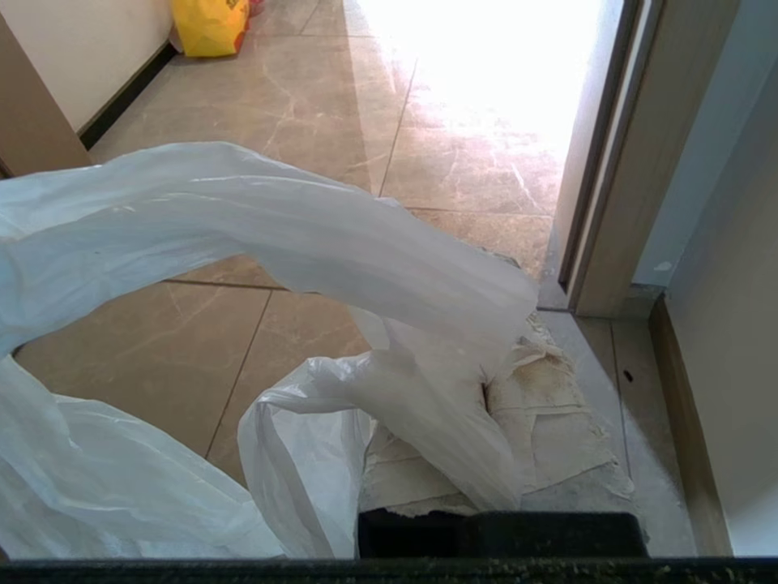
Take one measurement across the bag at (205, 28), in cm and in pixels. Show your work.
Physical span ~ 20.0 cm
Edges: (176, 28), (245, 28)
Span in the image = 245 - 176 = 69 px
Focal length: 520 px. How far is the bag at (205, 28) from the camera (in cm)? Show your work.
Distance = focal length * physical span / span in the image = 520 * 20.0 / 69 = 150.7 cm
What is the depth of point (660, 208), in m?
0.754
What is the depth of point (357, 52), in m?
1.631
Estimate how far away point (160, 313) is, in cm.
95.9
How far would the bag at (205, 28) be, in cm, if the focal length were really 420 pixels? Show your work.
Distance = focal length * physical span / span in the image = 420 * 20.0 / 69 = 121.7 cm
